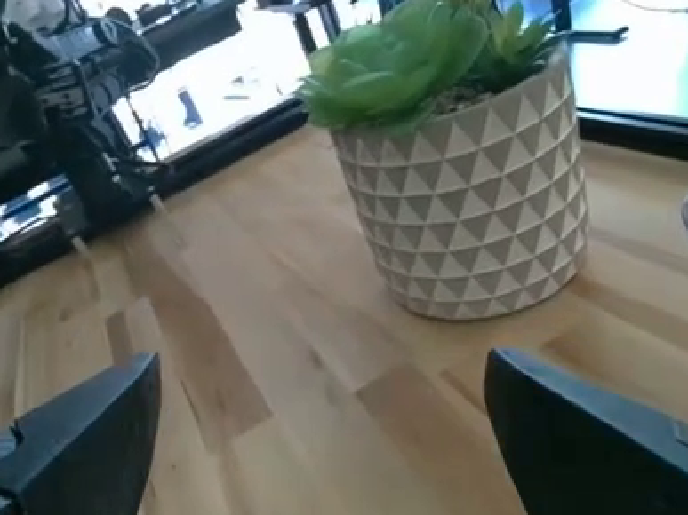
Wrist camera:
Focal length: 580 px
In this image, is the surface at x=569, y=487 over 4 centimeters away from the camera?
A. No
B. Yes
B
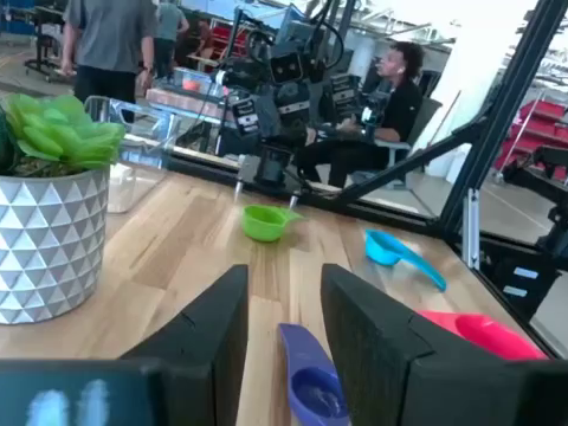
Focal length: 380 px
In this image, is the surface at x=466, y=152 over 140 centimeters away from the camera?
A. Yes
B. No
B
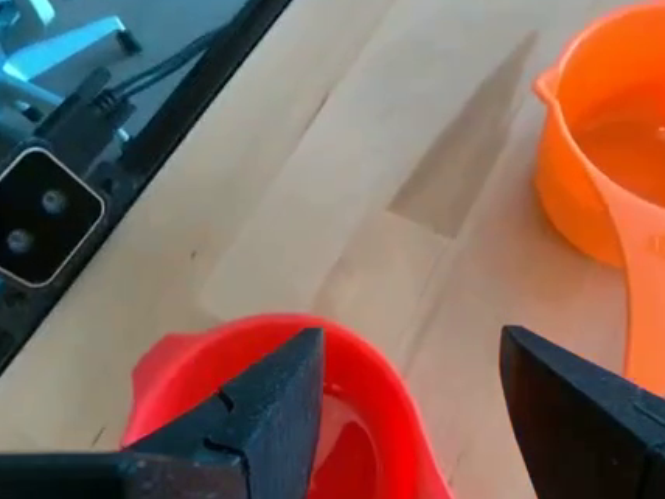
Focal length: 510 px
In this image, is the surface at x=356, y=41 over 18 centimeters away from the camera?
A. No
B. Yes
B
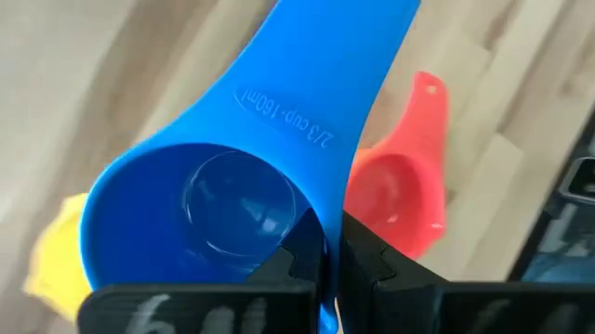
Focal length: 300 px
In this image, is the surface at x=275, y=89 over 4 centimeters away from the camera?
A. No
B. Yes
B
